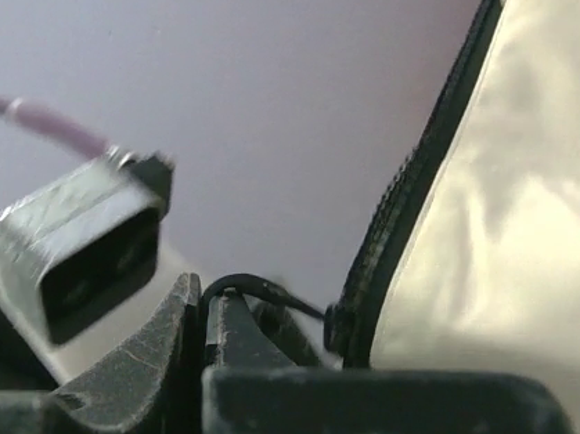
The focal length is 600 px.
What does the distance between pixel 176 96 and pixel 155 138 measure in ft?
0.180

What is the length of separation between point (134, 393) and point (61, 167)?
63.4cm

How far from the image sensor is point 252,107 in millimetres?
707

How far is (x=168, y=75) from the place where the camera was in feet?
2.212

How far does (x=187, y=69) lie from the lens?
0.678m

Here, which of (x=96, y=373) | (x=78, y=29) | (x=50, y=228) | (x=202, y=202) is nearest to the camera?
(x=96, y=373)

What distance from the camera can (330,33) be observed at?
712mm

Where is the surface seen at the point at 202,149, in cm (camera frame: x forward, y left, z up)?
(70.3, 10.4, 7.9)

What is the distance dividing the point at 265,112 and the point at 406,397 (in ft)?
2.265

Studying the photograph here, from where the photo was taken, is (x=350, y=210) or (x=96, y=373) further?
(x=350, y=210)

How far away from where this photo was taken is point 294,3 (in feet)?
2.277

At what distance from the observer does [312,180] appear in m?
0.743

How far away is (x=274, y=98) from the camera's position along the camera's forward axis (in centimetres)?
71.1

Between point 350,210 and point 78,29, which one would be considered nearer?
point 78,29

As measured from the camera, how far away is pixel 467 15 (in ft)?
2.451

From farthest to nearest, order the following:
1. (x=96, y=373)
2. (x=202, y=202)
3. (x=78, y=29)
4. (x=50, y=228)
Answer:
(x=202, y=202) → (x=78, y=29) → (x=50, y=228) → (x=96, y=373)

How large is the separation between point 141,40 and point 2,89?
0.533 ft

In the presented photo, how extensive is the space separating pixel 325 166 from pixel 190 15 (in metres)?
0.238

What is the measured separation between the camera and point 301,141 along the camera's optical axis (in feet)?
2.395

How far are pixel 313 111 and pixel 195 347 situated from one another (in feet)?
2.110

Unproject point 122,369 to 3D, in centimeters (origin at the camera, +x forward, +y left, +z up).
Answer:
(8.9, 2.6, -2.3)

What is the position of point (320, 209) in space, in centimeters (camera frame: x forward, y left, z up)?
(75.3, -3.5, 0.9)

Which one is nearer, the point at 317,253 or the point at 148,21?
the point at 148,21
